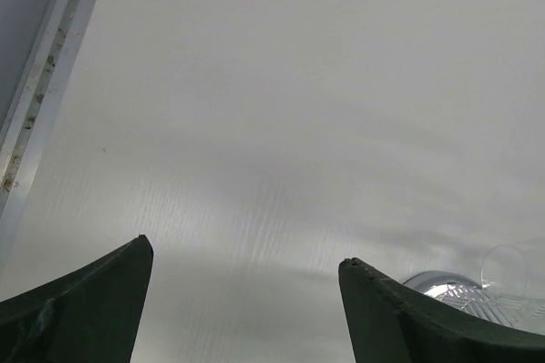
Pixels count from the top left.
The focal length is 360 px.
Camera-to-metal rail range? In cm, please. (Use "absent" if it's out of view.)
31.5 cm
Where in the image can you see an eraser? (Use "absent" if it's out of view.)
absent
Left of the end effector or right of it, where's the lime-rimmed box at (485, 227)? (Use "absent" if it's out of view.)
absent
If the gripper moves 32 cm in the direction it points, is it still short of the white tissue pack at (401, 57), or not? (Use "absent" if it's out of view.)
absent
